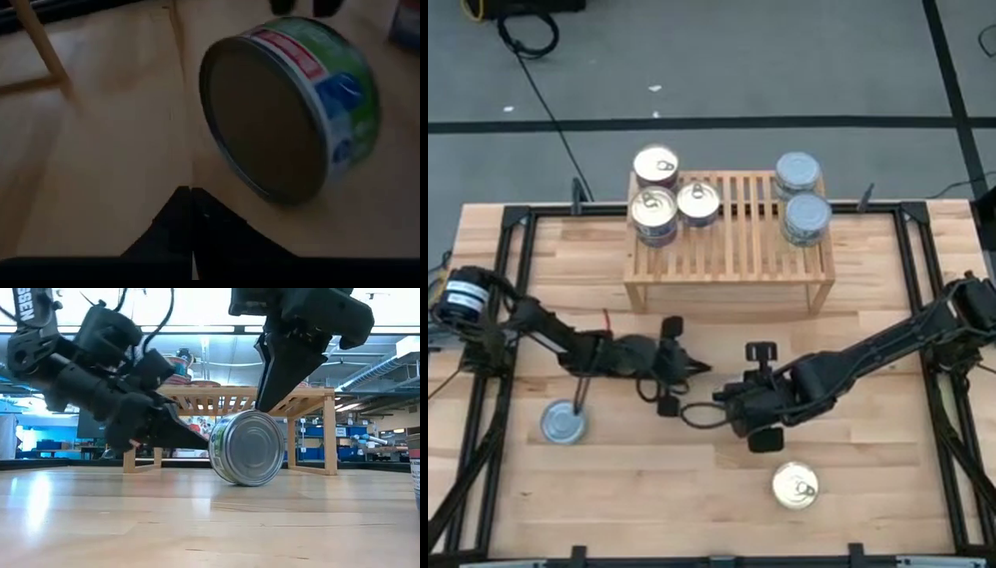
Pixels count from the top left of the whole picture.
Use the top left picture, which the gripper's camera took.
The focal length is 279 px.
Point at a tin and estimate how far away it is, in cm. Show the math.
Position in the image: (284, 108)
Edges: (240, 33), (341, 171)
Size in the image = sqrt((341 - 240)**2 + (171 - 33)**2) = 171 px
Physical size ~ 6.7 cm
Depth = focal length * physical size / size in the image = 279 * 6.7 / 171 = 10.9 cm
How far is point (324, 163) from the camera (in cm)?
10.4
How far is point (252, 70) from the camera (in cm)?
11.2
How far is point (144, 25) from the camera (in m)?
0.37
